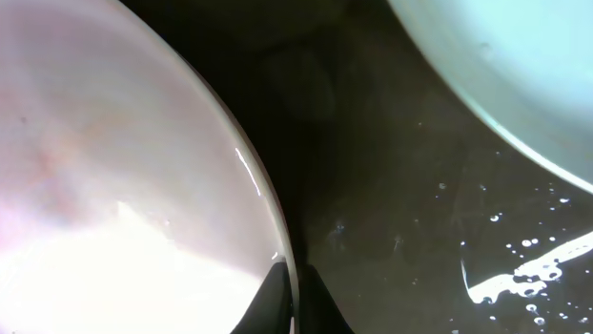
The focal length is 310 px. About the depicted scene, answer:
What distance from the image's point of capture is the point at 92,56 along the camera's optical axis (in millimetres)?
86

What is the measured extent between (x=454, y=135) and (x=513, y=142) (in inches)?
0.54

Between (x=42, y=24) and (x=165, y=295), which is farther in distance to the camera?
(x=165, y=295)

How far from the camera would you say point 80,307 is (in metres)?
0.130

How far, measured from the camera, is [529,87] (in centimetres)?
6.9

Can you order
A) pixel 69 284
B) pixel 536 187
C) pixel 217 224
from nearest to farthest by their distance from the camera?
1. pixel 536 187
2. pixel 217 224
3. pixel 69 284

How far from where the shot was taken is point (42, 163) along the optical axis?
0.349 ft

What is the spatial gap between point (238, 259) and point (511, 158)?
0.275 ft

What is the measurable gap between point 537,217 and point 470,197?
0.018 m

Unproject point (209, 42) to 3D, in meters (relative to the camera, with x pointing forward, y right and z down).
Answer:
(0.083, -0.024, -0.034)

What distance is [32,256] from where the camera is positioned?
0.410 ft

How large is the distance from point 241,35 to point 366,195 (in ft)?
0.183

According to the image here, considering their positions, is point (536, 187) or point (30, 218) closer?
point (536, 187)

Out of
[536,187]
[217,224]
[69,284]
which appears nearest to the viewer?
[536,187]

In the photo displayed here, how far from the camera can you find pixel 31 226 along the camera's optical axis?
4.69 inches

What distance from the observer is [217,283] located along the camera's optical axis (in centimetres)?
10.8

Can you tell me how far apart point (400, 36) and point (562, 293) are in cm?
8.5

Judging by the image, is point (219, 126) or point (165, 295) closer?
point (219, 126)

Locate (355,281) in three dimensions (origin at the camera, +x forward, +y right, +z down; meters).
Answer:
(0.100, 0.019, 0.037)

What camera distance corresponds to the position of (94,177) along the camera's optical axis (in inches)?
4.11

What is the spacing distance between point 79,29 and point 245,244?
7.8 cm

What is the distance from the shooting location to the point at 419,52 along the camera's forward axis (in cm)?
7.4

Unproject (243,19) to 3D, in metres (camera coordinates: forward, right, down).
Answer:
(0.080, -0.014, -0.038)
